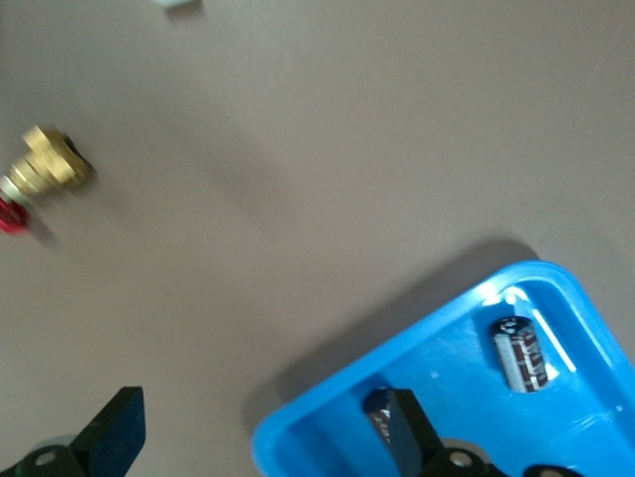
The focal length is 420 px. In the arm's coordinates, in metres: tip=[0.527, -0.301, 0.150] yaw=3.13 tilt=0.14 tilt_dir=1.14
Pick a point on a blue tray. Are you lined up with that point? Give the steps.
Blue tray: at (317, 448)
Spot straight below the gripper: (291, 290)
Gap right in the image ≈ 0.019 m
Gap up in the image ≈ -0.136 m
Image right, in the arm's axes = (cos(yaw), sin(yaw)) = (cos(3.13), sin(3.13)) = (-1.000, 0.012)
Image up, in the arm's axes = (-sin(yaw), cos(yaw)) = (-0.012, -1.000)
Move = gap right · image right + gap up · image up = 0.019 · (-1.000, 0.012) + (-0.136) · (-0.012, -1.000) = (-0.017, 0.136) m
New position = tip + move = (0.527, -0.301) + (-0.017, 0.136) = (0.510, -0.165) m
Length of the move = √((-0.017)² + 0.136²) = 0.137 m
Lined up (within 0.02 m)? 0.137 ≥ 0.02, so no
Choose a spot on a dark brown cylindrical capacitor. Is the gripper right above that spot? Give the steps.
Dark brown cylindrical capacitor: at (516, 342)
Spot straight below the gripper: (291, 290)
Gap right in the image ≈ 0.154 m
Gap up in the image ≈ -0.027 m
Image right, in the arm's axes = (cos(yaw), sin(yaw)) = (cos(3.13), sin(3.13)) = (-1.000, 0.012)
Image up, in the arm's axes = (-sin(yaw), cos(yaw)) = (-0.012, -1.000)
Move = gap right · image right + gap up · image up = 0.154 · (-1.000, 0.012) + (-0.027) · (-0.012, -1.000) = (-0.154, 0.029) m
New position = tip + move = (0.527, -0.301) + (-0.154, 0.029) = (0.373, -0.272) m
Length of the move = √((-0.154)² + 0.029²) = 0.157 m
Lined up (within 0.02 m)? 0.157 ≥ 0.02, so no
